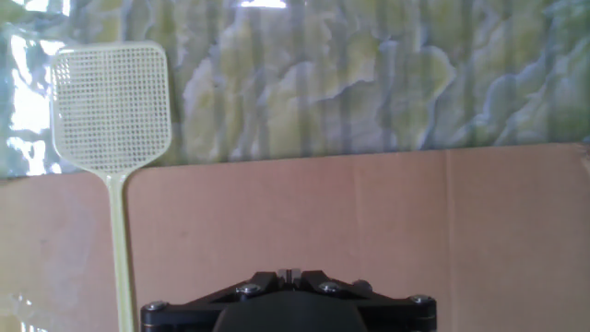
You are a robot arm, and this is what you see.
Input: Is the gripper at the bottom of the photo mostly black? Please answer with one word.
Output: Yes
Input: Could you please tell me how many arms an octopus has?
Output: Eight arms
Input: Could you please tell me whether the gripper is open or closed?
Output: It looks closed.
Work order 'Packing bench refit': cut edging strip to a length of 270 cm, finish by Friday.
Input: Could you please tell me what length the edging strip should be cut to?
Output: The edging strip should be cut to 270 cm.
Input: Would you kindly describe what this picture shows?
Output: A pale fly swatter lies across a sheet of brown cardboard and a shiny, stone-patterned covering, with part of a robot gripper at the bottom edge.
Input: Estimate the camera's range to the spot at pixel [525, 254]. No need to be exact.
Output: 407 mm.
